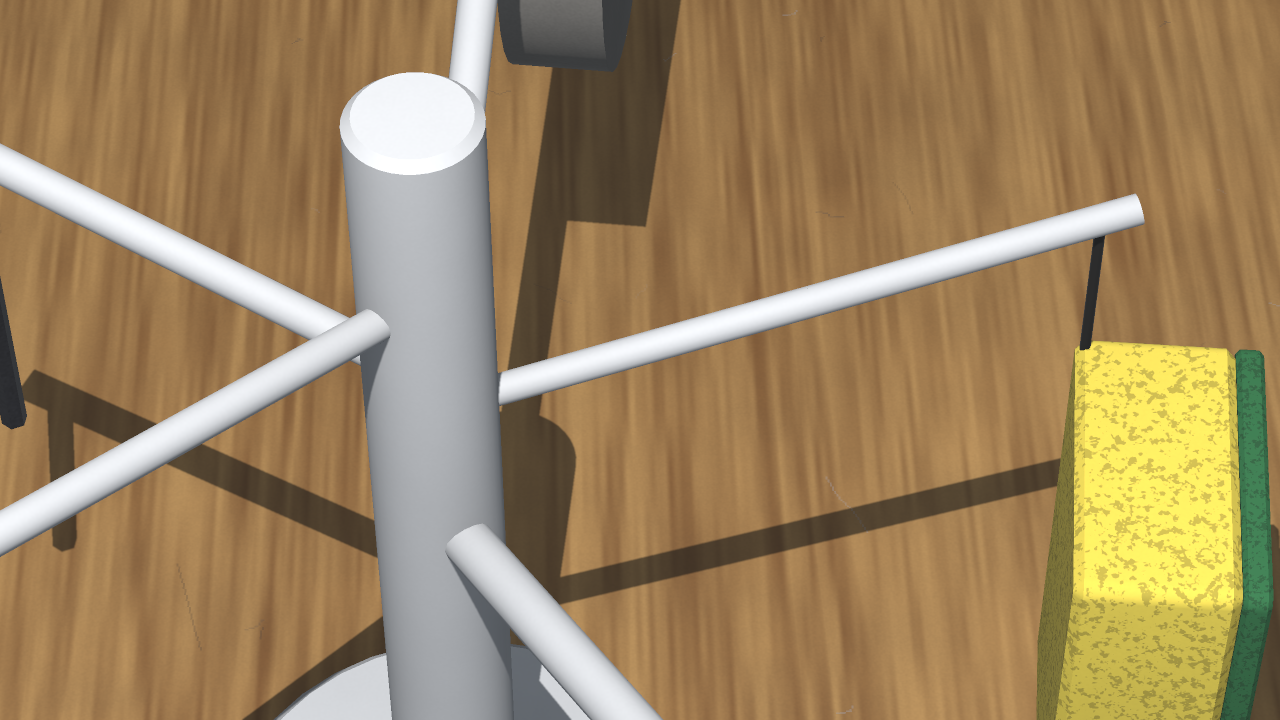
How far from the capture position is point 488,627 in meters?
0.80

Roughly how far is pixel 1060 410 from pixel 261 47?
0.854 ft

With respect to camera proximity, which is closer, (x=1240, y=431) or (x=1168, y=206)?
(x=1240, y=431)

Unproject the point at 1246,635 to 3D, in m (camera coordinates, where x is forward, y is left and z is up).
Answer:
(0.751, -0.123, -0.056)

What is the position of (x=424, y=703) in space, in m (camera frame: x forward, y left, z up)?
(0.811, 0.047, -0.075)

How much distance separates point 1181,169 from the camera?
1031mm

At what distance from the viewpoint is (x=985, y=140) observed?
1.04 m

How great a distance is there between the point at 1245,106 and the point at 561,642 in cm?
38.5

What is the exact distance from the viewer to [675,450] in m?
0.96

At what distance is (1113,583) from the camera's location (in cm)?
74.6

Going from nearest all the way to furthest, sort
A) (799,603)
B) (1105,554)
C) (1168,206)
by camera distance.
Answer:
(1105,554), (799,603), (1168,206)

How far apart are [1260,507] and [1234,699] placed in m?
0.04

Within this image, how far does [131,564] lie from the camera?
36.90 inches

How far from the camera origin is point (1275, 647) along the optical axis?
0.92 metres

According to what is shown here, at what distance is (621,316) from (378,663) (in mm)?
141

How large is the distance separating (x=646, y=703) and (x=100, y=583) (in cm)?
25.2

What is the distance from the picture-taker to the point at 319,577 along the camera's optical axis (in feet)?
3.06

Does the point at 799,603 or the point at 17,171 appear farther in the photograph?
the point at 799,603

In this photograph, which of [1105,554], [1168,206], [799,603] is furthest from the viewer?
[1168,206]

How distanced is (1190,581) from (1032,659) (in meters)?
0.17

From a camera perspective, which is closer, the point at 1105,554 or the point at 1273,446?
the point at 1105,554

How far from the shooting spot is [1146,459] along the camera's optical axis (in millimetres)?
768

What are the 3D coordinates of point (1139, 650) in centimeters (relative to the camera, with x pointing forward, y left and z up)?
(75.8, -10.3, -6.0)
